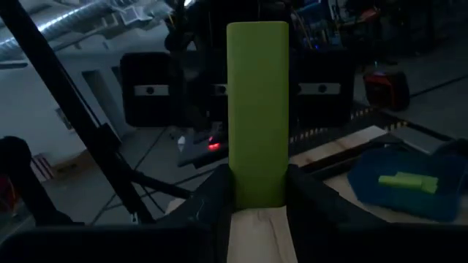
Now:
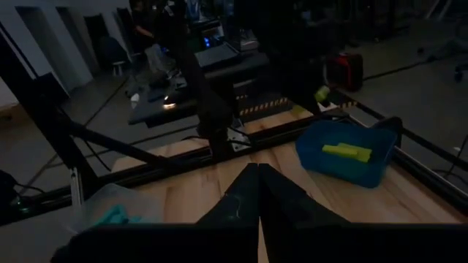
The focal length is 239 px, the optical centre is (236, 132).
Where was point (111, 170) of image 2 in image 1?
[165, 212]
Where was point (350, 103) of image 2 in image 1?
[399, 123]
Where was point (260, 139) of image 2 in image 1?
[308, 173]
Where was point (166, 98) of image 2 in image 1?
[210, 139]
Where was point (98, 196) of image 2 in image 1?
hidden
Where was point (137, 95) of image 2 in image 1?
[182, 137]
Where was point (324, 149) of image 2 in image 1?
[381, 180]
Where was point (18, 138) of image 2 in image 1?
[81, 183]
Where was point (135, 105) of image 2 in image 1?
[182, 147]
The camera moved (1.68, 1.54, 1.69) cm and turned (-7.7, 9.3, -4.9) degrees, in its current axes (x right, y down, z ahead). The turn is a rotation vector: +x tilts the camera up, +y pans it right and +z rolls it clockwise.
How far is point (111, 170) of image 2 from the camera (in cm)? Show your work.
Match in image 1: (165, 212)
Lens distortion: small
Corrected for the turn = (165, 212) rotated by (7.7, -9.3, 4.9) degrees = (118, 173)
Disparity in x = 118 − 111 = 7 px, too small to triangulate
Estimated depth ≈ 74.0 cm
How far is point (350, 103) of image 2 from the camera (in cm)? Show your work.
Match in image 1: (399, 123)
Lens distortion: small
Corrected for the turn = (399, 123) rotated by (7.7, -9.3, 4.9) degrees = (350, 104)
Disparity in y = 104 − 103 = 1 px, too small to triangulate
Estimated depth ≈ 255.2 cm
